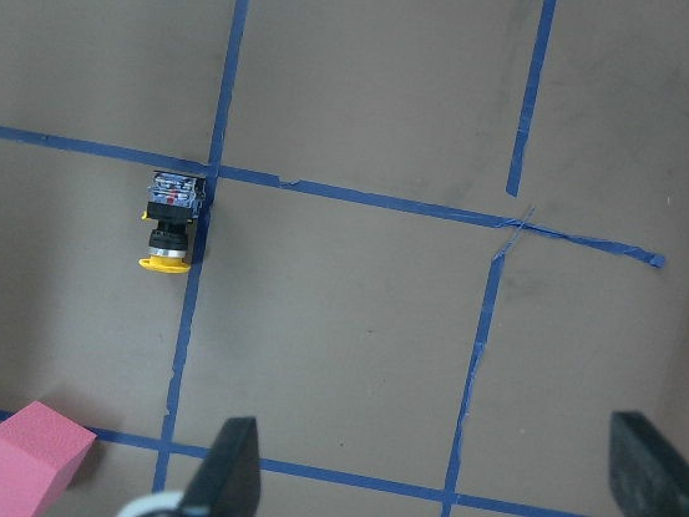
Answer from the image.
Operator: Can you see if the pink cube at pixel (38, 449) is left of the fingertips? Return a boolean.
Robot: true
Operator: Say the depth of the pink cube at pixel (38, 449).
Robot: 43.3 cm
